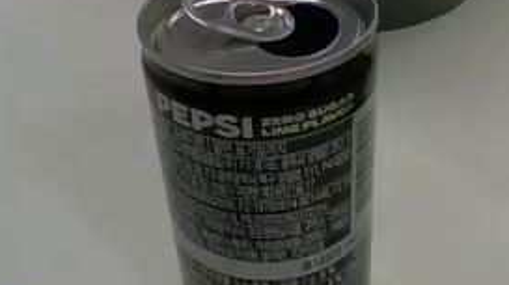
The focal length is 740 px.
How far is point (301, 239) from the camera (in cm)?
16.5
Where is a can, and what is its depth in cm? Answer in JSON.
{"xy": [263, 107], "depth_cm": 14.3}
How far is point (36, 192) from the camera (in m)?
0.267
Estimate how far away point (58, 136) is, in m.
0.297
